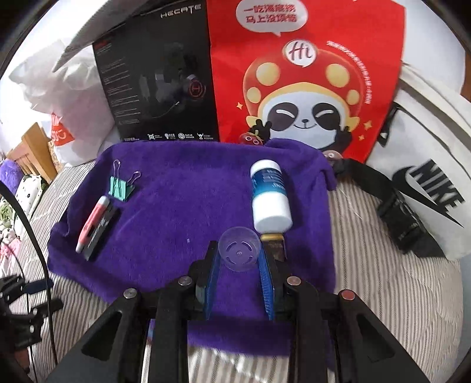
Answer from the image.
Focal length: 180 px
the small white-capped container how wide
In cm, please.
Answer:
3.3 centimetres.
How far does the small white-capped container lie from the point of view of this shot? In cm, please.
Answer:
16.2 centimetres.
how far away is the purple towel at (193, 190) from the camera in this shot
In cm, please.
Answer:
21.9 centimetres.
